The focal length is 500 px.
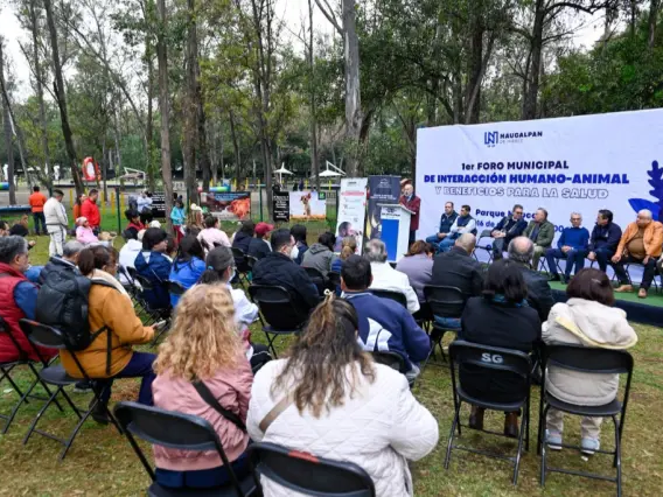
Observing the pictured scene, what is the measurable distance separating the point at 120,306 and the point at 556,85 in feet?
58.8

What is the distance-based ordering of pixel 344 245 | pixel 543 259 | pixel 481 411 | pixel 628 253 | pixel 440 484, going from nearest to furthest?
pixel 440 484
pixel 481 411
pixel 344 245
pixel 628 253
pixel 543 259

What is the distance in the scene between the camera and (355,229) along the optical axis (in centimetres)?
1037

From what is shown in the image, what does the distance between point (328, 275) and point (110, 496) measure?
10.7 ft

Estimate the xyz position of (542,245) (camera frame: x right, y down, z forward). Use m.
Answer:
(3.61, -0.05, 8.63)

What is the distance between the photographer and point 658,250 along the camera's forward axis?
7189mm

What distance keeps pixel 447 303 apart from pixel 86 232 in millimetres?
6740

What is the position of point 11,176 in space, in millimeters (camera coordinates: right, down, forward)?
(-14930, -3345, 23569)

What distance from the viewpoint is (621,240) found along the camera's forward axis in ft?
24.9

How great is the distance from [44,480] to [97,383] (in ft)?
2.15

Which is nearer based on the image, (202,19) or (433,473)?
(433,473)

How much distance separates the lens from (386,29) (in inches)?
574

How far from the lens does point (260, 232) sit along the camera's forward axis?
792cm

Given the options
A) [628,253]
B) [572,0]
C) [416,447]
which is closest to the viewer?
[416,447]

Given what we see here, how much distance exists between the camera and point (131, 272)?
5855 mm

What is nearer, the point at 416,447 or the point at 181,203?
the point at 416,447

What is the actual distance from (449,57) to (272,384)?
15.3 metres

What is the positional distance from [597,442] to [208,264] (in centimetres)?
306

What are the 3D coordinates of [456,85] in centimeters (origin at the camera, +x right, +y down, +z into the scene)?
(446, -578, 1789)

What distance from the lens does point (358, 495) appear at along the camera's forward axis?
1.71 m

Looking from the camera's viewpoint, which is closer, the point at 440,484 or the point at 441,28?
the point at 440,484

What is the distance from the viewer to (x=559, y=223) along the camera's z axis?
895cm

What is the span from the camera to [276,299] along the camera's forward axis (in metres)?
4.63
